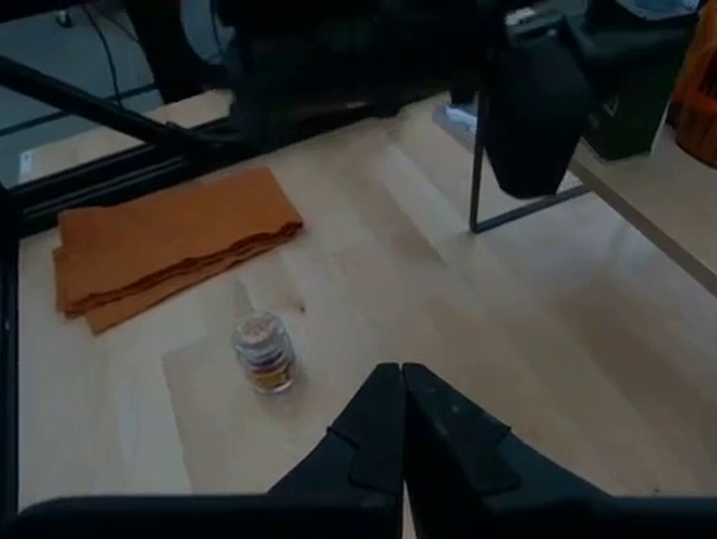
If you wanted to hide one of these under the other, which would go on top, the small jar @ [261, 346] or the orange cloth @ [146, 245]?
The orange cloth.
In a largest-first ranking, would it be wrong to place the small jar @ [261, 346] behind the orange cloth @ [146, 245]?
No.
